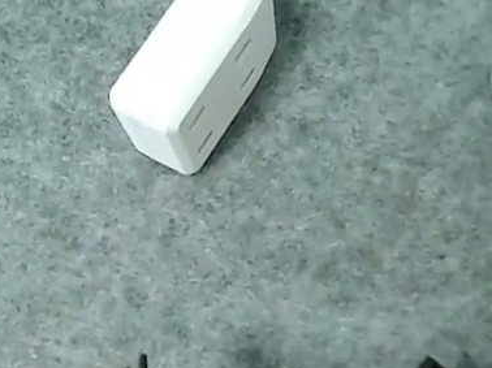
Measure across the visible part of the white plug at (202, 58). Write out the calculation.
Actual size ≈ 3.3 cm
Edge pixels: (155, 26), (252, 92)
Apparent size = √((252 - 155)² + (92 - 26)²) = 117 px
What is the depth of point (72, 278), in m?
0.169
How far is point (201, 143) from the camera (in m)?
0.156
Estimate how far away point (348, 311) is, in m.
0.150
